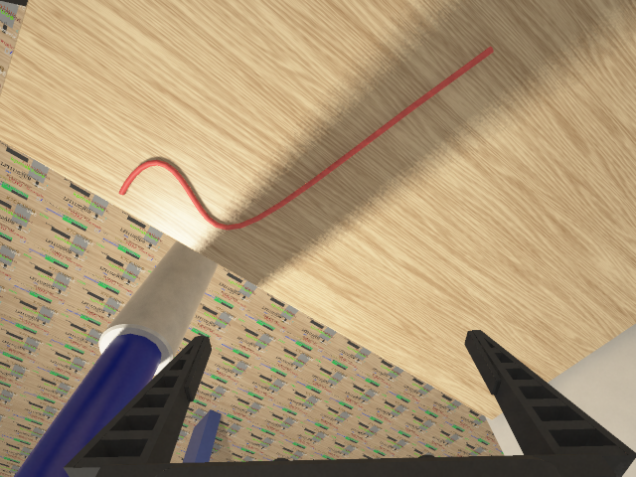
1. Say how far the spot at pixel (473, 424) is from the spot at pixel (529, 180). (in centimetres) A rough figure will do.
203 cm
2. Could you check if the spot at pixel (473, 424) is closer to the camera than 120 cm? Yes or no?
No
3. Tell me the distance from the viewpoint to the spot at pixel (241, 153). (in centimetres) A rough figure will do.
32 cm
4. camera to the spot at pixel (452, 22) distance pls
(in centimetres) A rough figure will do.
28 cm
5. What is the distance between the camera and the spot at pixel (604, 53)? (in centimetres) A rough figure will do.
29 cm
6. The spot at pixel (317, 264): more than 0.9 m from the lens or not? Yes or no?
No
